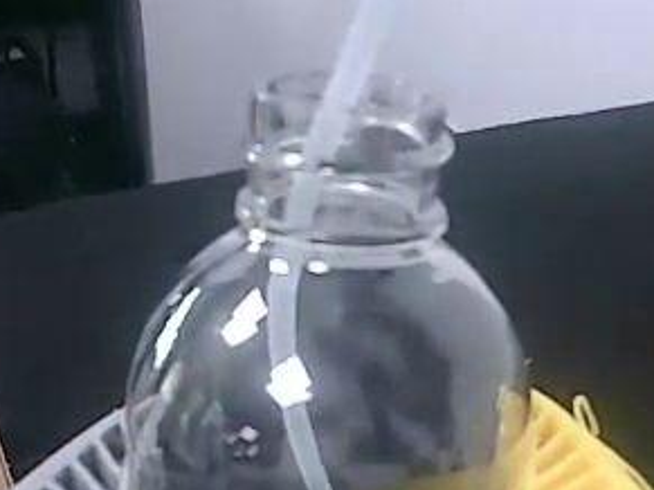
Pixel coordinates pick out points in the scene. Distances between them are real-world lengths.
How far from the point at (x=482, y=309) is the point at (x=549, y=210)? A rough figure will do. roughly 424 millimeters
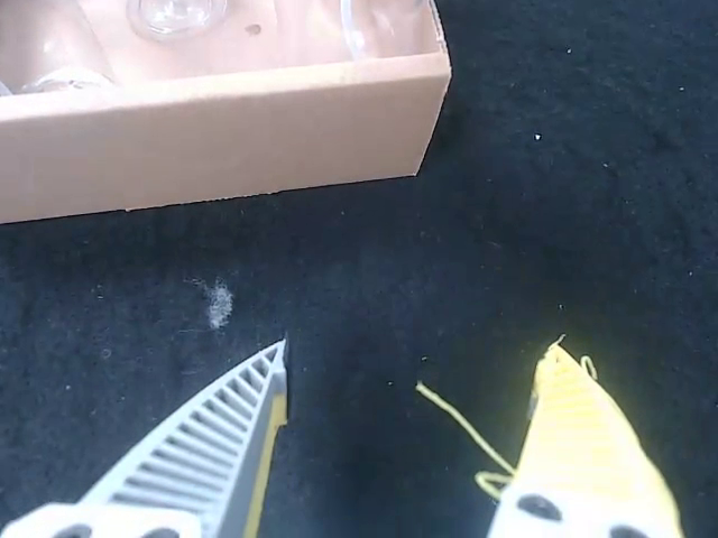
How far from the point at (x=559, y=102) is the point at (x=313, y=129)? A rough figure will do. roughly 101 millimeters
